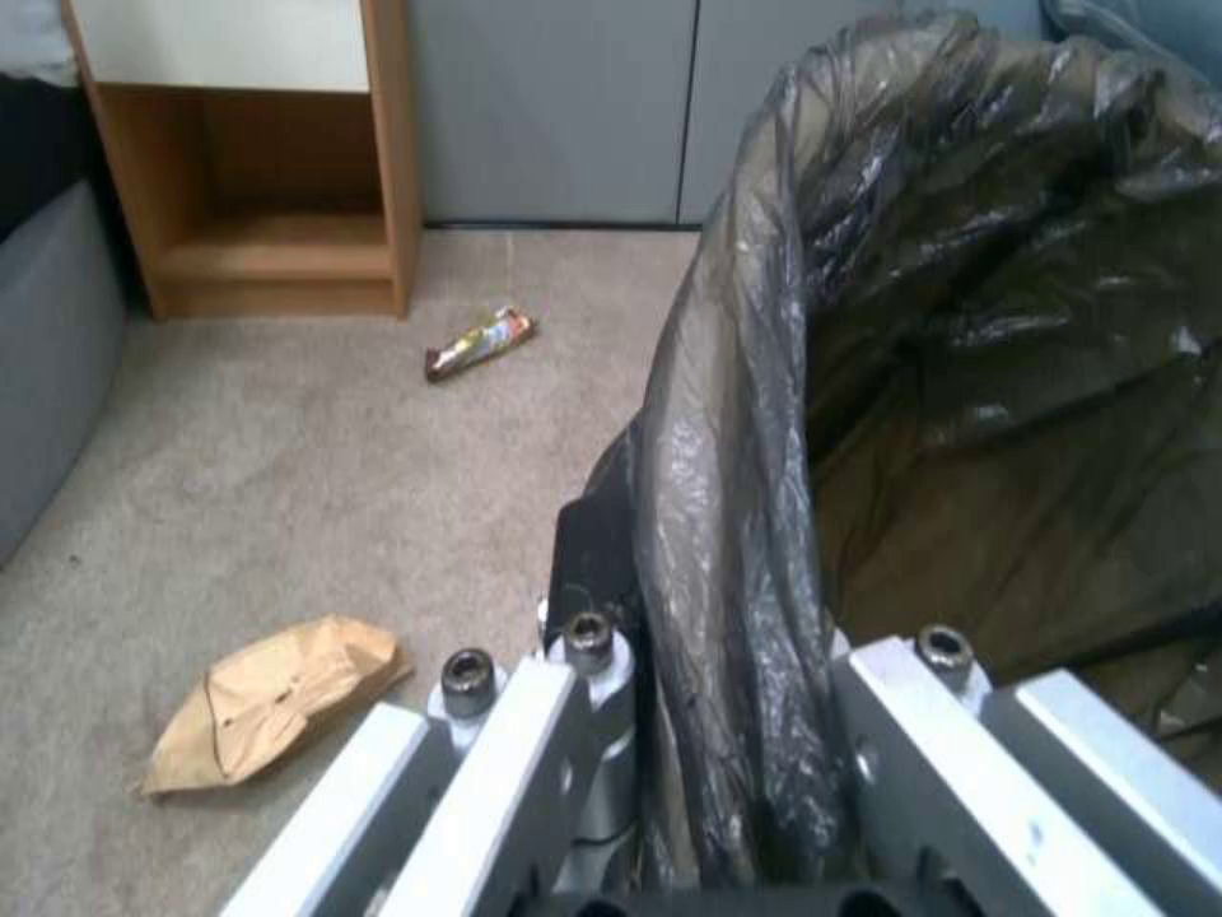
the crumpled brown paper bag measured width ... 90 mm.
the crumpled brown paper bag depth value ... 509 mm.
